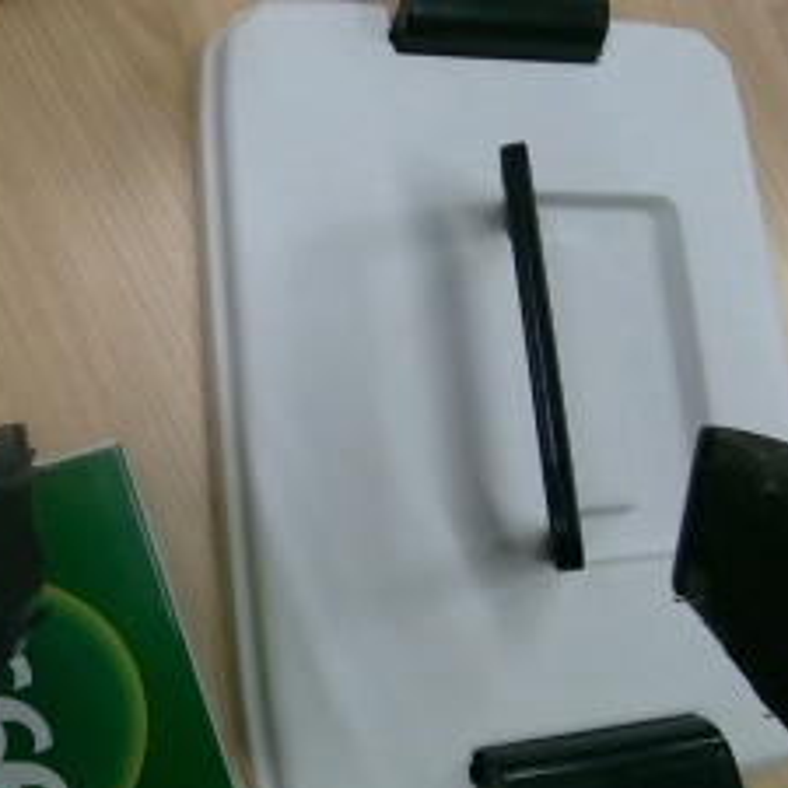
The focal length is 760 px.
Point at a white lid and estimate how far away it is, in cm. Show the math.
Pixel: (344, 351)
Edge pixels: (479, 60), (527, 738)
Size in pixels = √((527 - 479)² + (738 - 60)²) = 680 px
Physical size ≈ 19.5 cm
Depth = focal length · physical size / size in pixels = 760 · 19.5 / 680 = 21.8 cm
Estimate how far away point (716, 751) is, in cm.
19.3
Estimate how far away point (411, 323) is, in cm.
21.2
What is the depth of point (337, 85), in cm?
21.8
